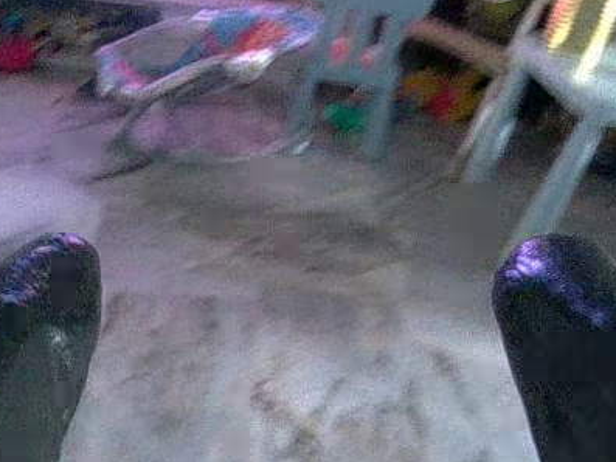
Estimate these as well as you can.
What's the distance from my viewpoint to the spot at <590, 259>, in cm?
9.2 centimetres
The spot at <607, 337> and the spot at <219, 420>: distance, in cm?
103.1 centimetres
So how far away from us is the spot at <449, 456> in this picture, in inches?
42.6 inches
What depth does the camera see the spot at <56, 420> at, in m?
0.080 metres
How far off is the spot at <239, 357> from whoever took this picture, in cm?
117.5 centimetres
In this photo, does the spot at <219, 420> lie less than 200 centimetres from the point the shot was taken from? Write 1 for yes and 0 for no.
1
